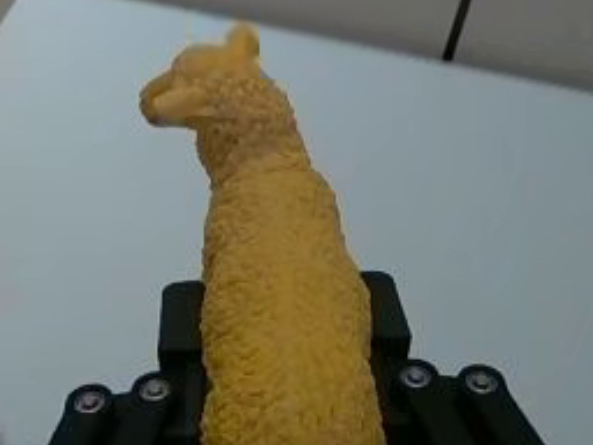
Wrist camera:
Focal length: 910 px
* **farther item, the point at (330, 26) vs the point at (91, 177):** The point at (330, 26)
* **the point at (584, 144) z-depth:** 0.383 meters
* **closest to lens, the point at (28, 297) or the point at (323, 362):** The point at (323, 362)
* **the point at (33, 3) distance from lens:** 0.372 meters
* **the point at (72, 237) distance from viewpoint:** 0.281 meters
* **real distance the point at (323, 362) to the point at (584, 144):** 0.269 meters
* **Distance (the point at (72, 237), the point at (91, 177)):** 0.029 meters
